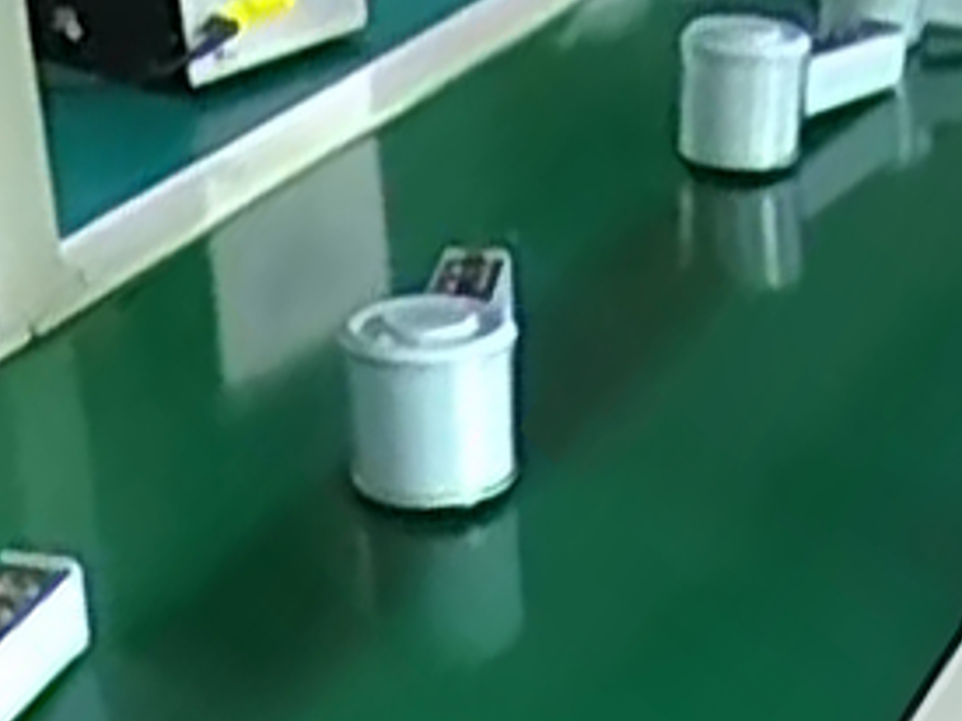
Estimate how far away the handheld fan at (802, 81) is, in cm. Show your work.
Opposite edges: (679, 77), (904, 77)
Real size ≈ 10.3 cm
Size in pixels = 904 − 679 = 225 px
Focal length ≈ 2290 px
Distance from the camera = focal length × real size / size in pixels = 2290 × 10.3 / 225 = 104.8 cm
